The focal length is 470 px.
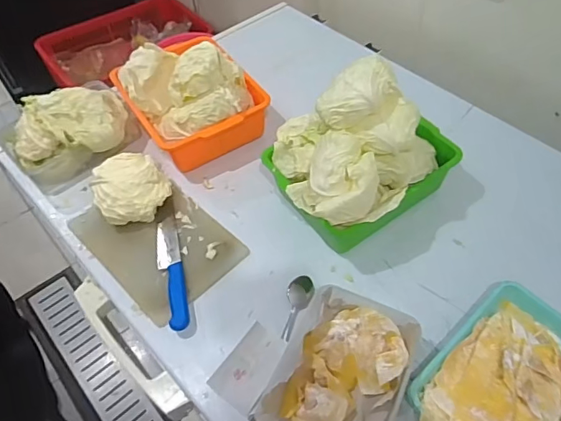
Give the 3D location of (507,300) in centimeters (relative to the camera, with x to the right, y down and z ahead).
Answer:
(36.6, 14.5, 71.9)

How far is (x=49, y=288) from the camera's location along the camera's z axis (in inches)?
79.86

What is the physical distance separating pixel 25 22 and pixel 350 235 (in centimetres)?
215.0

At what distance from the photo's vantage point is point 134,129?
104.4 centimetres

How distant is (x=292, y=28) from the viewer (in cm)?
128.3

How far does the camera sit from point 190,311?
791mm

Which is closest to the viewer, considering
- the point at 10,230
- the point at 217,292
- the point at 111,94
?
the point at 217,292

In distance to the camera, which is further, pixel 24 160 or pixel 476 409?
pixel 24 160

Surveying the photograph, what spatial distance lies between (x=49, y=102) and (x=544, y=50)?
1038mm

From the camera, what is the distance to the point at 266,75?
48.79 inches

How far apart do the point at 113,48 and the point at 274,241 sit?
1422mm

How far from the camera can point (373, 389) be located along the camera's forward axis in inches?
26.24

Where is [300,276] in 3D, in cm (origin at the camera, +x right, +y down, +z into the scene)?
(3.8, 11.3, 80.4)

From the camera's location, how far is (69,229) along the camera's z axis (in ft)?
3.039

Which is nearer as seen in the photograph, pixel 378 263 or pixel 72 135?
pixel 378 263

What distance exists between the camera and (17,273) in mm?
1959

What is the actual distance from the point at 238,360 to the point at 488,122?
0.727 metres

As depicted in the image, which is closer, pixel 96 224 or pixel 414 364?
pixel 414 364

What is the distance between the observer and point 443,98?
1.044 meters

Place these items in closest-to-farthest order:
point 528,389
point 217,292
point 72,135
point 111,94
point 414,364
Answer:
point 528,389 → point 414,364 → point 217,292 → point 72,135 → point 111,94

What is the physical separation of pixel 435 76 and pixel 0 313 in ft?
4.331

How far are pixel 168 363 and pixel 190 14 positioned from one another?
1913 mm

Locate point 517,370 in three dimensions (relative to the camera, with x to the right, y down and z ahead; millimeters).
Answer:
(320, 216, 604)
